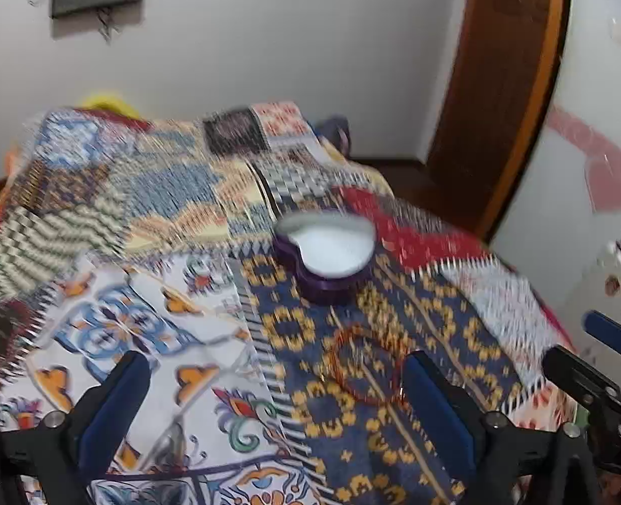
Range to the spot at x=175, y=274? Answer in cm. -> 25.5 cm
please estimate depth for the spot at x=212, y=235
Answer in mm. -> 305 mm
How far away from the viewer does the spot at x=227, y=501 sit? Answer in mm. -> 110 mm
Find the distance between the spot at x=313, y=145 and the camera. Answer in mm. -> 732 mm
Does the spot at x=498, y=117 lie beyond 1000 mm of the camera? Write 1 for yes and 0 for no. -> 1
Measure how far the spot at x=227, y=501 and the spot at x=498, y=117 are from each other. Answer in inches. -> 80.4 in
